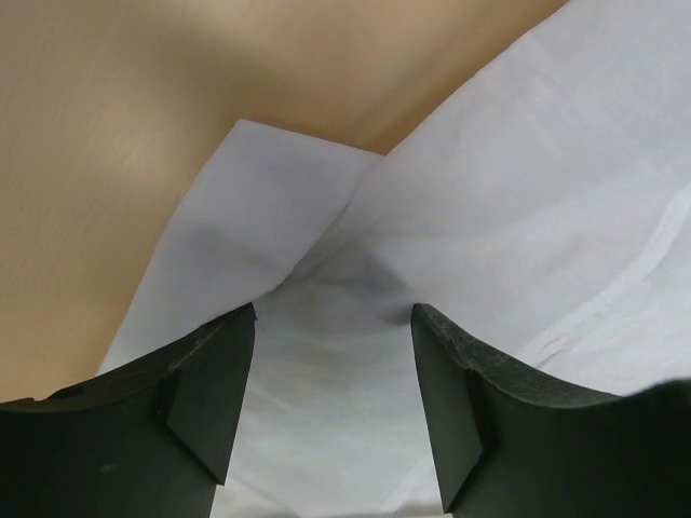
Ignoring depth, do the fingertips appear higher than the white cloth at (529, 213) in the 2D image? no
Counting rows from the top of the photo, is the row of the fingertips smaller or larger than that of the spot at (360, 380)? smaller
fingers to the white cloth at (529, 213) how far 3.0 inches
